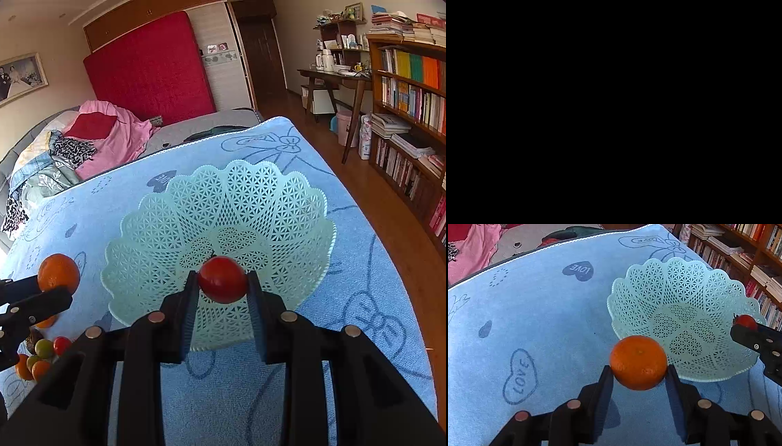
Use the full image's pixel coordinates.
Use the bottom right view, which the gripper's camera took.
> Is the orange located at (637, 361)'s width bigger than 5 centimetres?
no
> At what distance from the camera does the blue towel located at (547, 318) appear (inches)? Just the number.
10.1
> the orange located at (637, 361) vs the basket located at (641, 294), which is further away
basket
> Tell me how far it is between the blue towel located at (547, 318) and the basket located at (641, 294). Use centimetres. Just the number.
15.3
